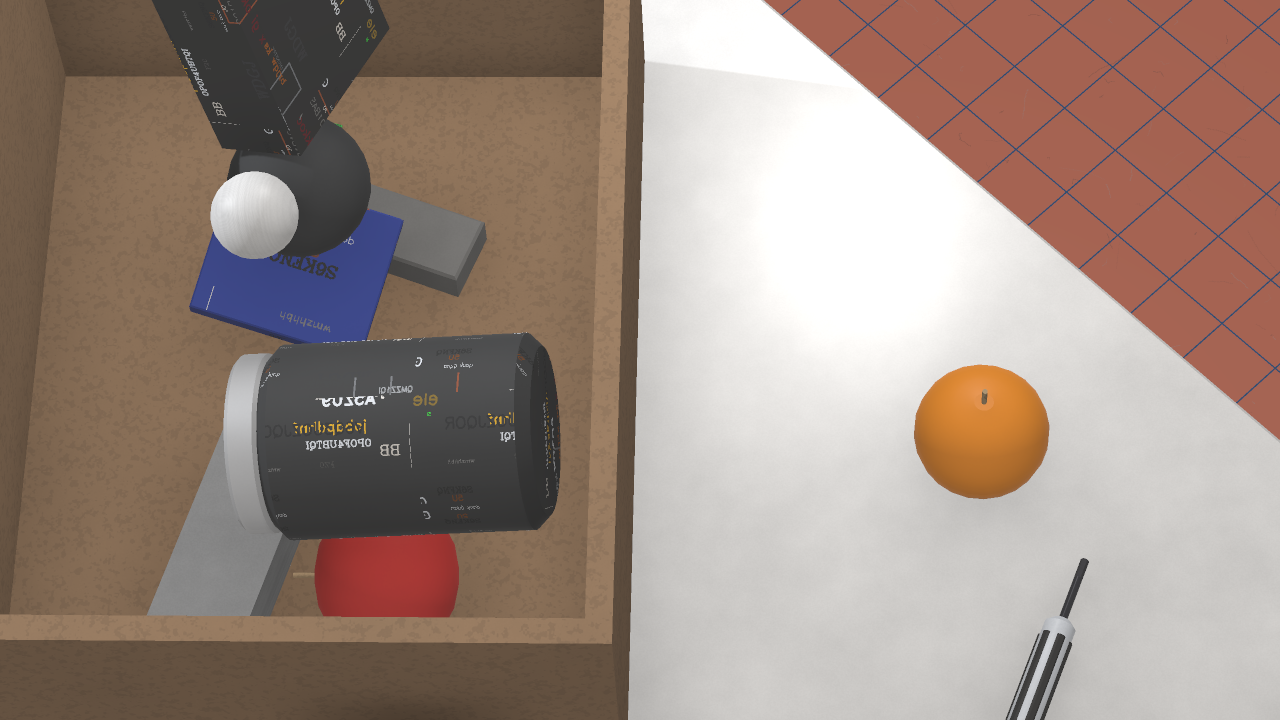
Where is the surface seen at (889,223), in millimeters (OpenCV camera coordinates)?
(121, -66, 2044)

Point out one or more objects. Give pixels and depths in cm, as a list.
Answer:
- ball (254, 215): 189.1 cm

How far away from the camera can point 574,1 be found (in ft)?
6.656

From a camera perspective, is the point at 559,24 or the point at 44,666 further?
the point at 559,24

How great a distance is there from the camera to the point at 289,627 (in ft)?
5.774

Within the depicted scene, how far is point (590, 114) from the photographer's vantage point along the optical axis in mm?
2076

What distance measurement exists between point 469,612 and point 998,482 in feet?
0.824

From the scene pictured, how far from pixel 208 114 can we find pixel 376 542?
213 mm

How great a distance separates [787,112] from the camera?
81.77 inches

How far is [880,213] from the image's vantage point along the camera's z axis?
204.7 centimetres

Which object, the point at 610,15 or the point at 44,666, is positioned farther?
the point at 610,15

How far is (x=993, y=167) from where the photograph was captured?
9.225 ft

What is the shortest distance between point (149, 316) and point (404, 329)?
12.4 cm

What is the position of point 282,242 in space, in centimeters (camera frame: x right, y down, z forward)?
(-16.2, -5.3, 190.3)

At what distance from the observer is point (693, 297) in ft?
6.651

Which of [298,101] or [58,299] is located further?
[58,299]

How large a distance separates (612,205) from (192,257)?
0.279m

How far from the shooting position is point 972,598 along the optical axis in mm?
1945
